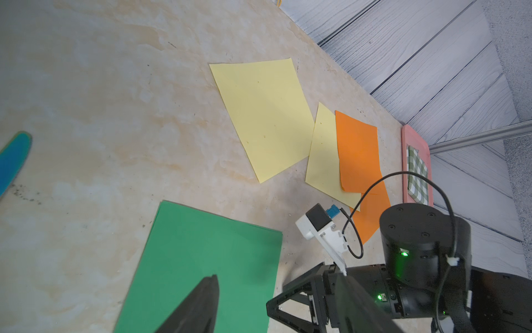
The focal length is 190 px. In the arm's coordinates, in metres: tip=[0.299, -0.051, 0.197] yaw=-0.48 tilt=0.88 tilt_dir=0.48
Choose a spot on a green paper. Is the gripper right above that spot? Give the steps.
Green paper: at (198, 244)
Going straight down, the gripper lands at: (192, 243)
Error right in the picture ≈ 0.007 m
Error up in the picture ≈ -0.002 m
Picture right, in the arm's axes = (cos(yaw), sin(yaw)) = (cos(-0.48), sin(-0.48)) = (0.887, -0.462)
Picture up, in the arm's axes = (-sin(yaw), cos(yaw)) = (0.462, 0.887)
Move = error right * picture right + error up * picture up = 0.007 * (0.887, -0.462) + (-0.002) * (0.462, 0.887) = (0.005, -0.005) m
Goal = tip + move = (0.299, -0.051) + (0.005, -0.005) = (0.304, -0.056) m
Distance to move = sqrt(0.005^2 + (-0.005)^2) = 0.007 m
Lined up (within 0.02 m)? 0.007 < 0.02, so yes
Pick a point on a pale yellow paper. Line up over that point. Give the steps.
Pale yellow paper: at (261, 93)
Going straight down, the gripper lands at: (192, 243)
Error right in the picture ≈ 0.098 m
Error up in the picture ≈ 0.237 m
Picture right, in the arm's axes = (cos(yaw), sin(yaw)) = (cos(-0.48), sin(-0.48)) = (0.887, -0.462)
Picture up, in the arm's axes = (-sin(yaw), cos(yaw)) = (0.462, 0.887)
Move = error right * picture right + error up * picture up = 0.098 * (0.887, -0.462) + 0.237 * (0.462, 0.887) = (0.196, 0.165) m
Goal = tip + move = (0.299, -0.051) + (0.196, 0.165) = (0.495, 0.114) m
Distance to move = sqrt(0.196^2 + 0.165^2) = 0.256 m
Lined up to begin with (within 0.02 m)? 0.256 >= 0.02, so no
